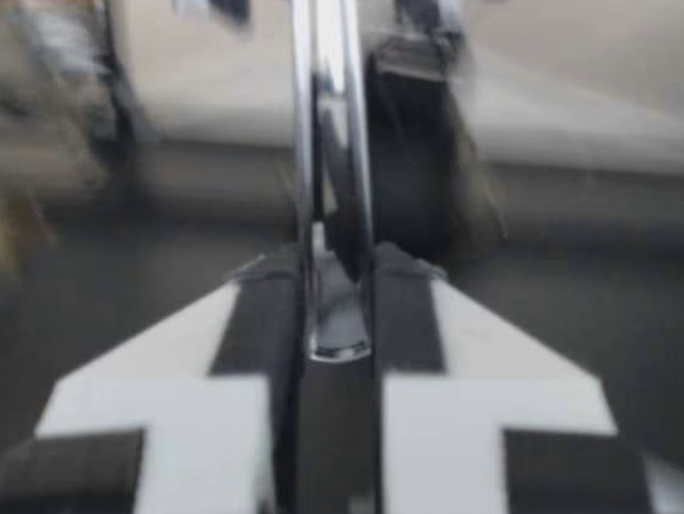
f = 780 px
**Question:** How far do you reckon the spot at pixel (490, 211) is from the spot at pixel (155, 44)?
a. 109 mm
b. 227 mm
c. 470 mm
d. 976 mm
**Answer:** c

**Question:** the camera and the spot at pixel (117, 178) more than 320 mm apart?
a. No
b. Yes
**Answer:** b

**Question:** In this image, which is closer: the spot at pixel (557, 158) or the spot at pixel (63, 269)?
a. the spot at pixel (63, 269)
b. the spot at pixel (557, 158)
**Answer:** a

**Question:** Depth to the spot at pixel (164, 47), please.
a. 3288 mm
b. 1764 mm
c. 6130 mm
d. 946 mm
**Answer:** d

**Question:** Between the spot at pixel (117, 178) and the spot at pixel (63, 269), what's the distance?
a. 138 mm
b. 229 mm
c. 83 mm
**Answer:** a

